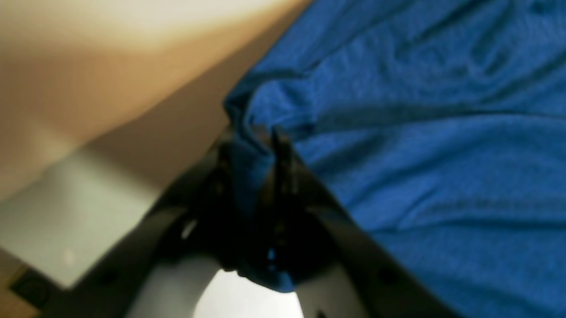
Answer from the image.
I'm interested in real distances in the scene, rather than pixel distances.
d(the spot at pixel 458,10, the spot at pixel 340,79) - 9.2 cm.
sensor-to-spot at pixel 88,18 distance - 16.3 cm.
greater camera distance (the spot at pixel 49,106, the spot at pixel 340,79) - The spot at pixel 340,79.
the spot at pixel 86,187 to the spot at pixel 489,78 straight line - 23.7 cm.
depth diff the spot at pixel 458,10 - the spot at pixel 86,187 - 5.8 cm.
